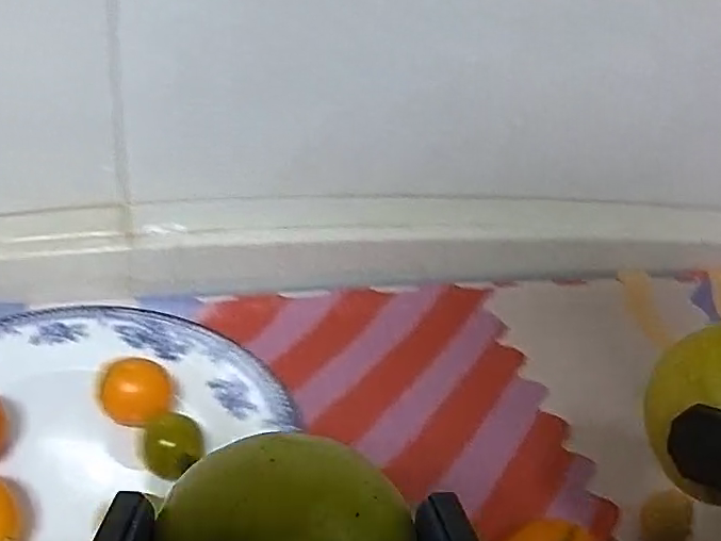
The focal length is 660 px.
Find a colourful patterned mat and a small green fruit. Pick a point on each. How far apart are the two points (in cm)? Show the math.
Colourful patterned mat: at (399, 384), depth: about 32.6 cm
Small green fruit: at (173, 443), depth: about 25.7 cm
Offset across the image: about 10.4 cm
Depth offset = 32.6 - 25.7 = 6.9 cm
Straight-line distance = sqrt(offset across the image^2 + depth offset^2) = sqrt(10.4^2 + 6.9^2) = 12.5 cm
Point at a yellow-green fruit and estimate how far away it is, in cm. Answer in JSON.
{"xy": [719, 363], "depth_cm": 14.7}
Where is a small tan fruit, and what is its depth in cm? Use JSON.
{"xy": [666, 523], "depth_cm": 23.2}
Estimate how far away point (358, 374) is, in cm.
33.2
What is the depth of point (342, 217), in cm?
36.5
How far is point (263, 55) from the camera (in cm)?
30.4
